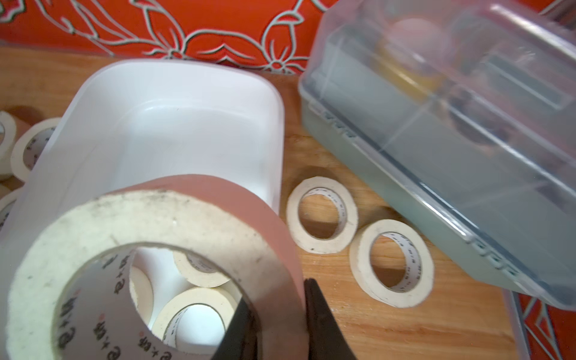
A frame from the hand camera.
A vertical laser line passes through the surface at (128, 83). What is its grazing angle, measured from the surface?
~5 degrees
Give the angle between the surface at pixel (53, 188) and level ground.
~89 degrees
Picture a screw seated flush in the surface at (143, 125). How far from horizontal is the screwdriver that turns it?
~89 degrees
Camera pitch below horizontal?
~71 degrees
